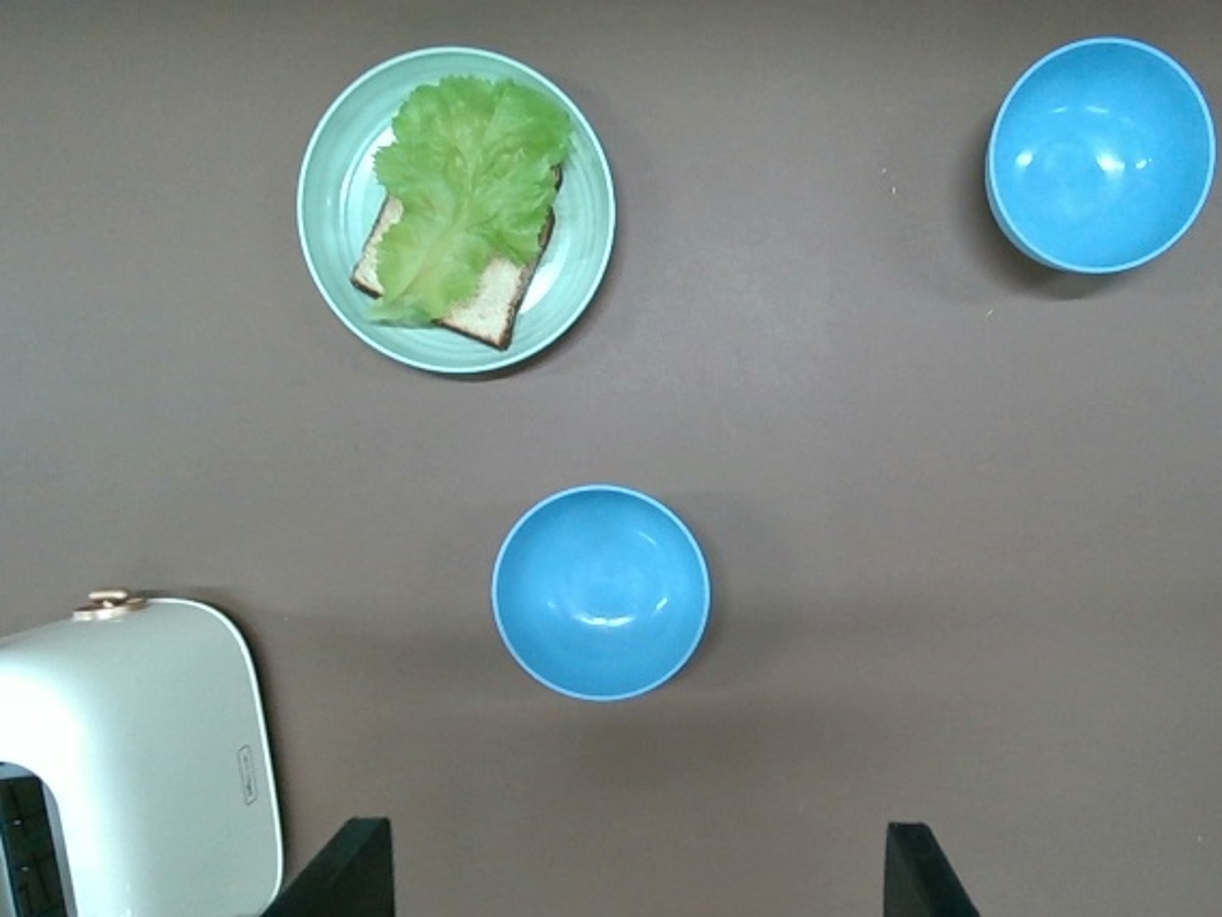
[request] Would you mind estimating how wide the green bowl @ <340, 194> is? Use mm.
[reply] 201 mm
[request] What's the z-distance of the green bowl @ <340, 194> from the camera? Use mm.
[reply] 534 mm
